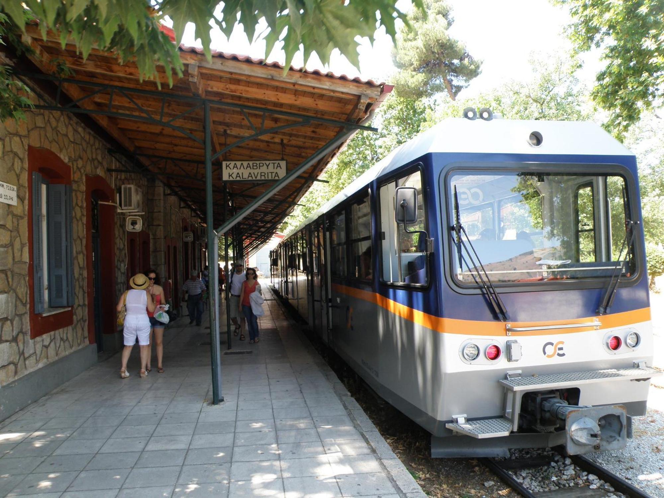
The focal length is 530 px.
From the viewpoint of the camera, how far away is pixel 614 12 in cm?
912

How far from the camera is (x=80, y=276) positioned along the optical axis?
8.32m

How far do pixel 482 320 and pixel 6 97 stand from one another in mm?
4314

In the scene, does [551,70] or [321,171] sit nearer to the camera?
[321,171]

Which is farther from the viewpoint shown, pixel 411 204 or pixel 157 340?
pixel 157 340

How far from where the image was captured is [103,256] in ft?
31.7

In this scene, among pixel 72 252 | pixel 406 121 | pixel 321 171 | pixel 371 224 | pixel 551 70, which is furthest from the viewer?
pixel 406 121

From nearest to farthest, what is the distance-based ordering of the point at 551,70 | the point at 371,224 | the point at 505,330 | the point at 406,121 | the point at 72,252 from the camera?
the point at 505,330 < the point at 371,224 < the point at 72,252 < the point at 551,70 < the point at 406,121

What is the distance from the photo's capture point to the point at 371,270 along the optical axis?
18.9 feet

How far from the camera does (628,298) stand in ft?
14.3

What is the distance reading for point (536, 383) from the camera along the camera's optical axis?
3943mm

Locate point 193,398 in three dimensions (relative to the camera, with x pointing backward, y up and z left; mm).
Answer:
(-6605, -1864, 1731)

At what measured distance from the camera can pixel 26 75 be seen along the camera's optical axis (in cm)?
591

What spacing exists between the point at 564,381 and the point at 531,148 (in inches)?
75.5

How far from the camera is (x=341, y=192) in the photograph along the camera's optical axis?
7875mm

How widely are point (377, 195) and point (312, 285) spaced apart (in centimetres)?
522

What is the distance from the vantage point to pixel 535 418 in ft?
13.3

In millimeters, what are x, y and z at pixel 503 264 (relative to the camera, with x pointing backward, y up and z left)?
(-4273, -127, -1386)

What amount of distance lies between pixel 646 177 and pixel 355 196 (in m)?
19.7

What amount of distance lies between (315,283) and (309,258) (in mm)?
893

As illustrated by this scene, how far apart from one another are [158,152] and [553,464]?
30.9ft

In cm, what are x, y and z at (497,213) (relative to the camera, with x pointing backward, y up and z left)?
(-428, 29, -134)

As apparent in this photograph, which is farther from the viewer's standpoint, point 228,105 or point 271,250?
point 271,250
